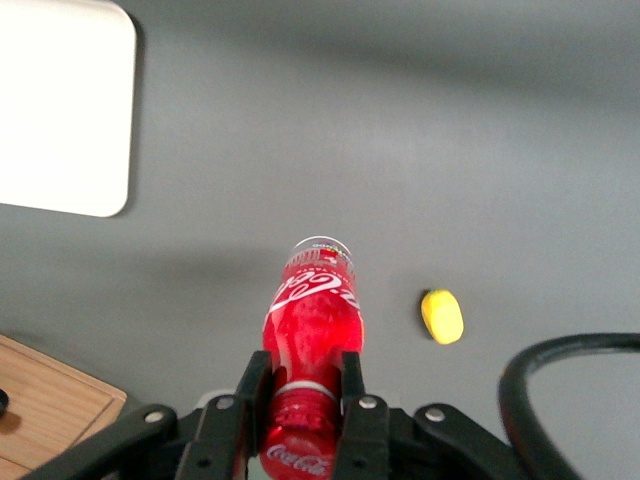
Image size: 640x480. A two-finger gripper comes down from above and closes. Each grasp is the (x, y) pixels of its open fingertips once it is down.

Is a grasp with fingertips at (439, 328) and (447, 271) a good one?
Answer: No

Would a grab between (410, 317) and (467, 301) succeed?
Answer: Yes

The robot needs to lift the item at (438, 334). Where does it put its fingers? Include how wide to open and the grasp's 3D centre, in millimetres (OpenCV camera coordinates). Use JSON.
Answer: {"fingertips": [[416, 321], [463, 308]], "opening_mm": 72, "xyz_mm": [173, 112, 577]}

